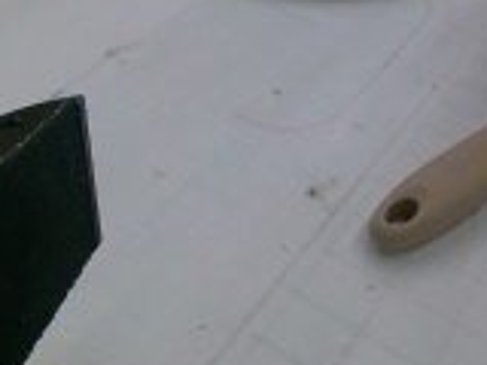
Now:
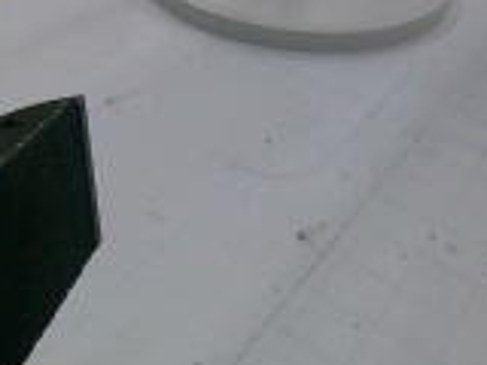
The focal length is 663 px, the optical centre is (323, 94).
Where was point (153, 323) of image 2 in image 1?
[157, 285]
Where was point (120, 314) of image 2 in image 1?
[122, 276]
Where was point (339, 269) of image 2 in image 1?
[352, 226]
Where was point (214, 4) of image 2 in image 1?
out of view
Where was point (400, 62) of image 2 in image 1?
[416, 7]
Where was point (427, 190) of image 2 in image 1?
[445, 142]
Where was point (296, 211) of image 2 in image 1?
[307, 166]
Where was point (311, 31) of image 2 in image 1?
out of view
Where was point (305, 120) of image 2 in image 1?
[316, 69]
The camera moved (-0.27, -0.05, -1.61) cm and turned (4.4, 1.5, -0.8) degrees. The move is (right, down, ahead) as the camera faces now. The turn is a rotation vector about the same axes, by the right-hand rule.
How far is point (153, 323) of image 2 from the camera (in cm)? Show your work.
Same point in image 1: (157, 285)
Lens distortion: small
Corrected for the turn = (157, 285) rotated by (-4.4, -1.5, 0.8) degrees = (131, 341)
Parallax in x = 131 - 153 = -22 px
Pixels from centre = 131 - 323 = -192 px
Depth = (focal length * move right - pixels from centre * move ahead) / parallax = (663 * (-0.27) - (-192) * (-1.61)) / (-22) = (-179.01 - 309.12) / (-22) = -488.13 / (-22) = 22.2 cm
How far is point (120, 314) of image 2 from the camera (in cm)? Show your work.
Same point in image 1: (122, 276)
Lens distortion: small
Corrected for the turn = (122, 276) rotated by (-4.4, -1.5, 0.8) degrees = (95, 331)
Parallax in x = 95 - 120 = -25 px
Pixels from centre = 95 - 323 = -228 px
Depth = (focal length * move right - pixels from centre * move ahead) / parallax = (663 * (-0.27) - (-228) * (-1.61)) / (-25) = (-179.01 - 367.08) / (-25) = -546.09 / (-25) = 21.8 cm
